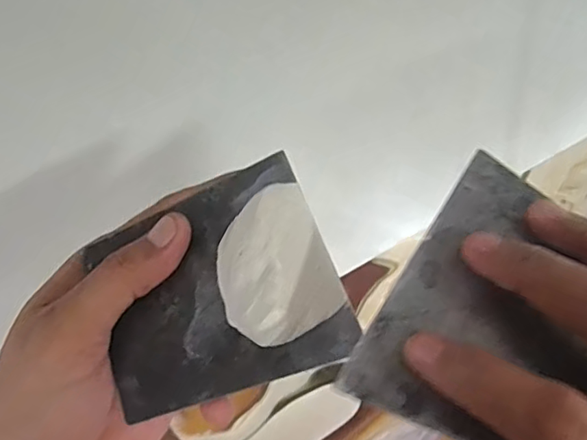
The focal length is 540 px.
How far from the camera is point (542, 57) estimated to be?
0.554 meters

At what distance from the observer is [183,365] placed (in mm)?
225

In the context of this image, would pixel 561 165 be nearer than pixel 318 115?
No

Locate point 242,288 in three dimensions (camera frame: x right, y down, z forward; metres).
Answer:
(-0.020, 0.027, 0.215)

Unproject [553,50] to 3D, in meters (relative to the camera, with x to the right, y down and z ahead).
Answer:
(0.280, -0.182, 0.556)

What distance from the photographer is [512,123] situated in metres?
0.598

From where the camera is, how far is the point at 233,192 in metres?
0.250

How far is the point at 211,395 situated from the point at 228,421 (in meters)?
0.753

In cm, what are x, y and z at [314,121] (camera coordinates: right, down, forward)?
(2.1, -9.5, 52.3)

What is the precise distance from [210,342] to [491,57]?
43.6cm

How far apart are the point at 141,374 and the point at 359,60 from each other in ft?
1.233

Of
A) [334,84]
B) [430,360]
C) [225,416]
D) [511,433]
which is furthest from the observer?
[225,416]

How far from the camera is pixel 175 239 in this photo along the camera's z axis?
0.233m

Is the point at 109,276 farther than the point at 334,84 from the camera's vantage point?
No

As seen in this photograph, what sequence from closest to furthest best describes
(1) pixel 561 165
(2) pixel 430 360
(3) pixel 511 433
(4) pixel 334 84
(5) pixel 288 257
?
(3) pixel 511 433 → (2) pixel 430 360 → (5) pixel 288 257 → (4) pixel 334 84 → (1) pixel 561 165

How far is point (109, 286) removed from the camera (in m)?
0.223

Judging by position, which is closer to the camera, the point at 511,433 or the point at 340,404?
the point at 511,433

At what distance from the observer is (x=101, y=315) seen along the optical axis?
0.221 m

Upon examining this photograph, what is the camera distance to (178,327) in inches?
9.09

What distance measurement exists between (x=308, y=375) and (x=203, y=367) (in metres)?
0.792

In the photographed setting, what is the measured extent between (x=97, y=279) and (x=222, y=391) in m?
0.066

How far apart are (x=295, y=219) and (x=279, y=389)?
30.91 inches

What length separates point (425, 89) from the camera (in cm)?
52.2
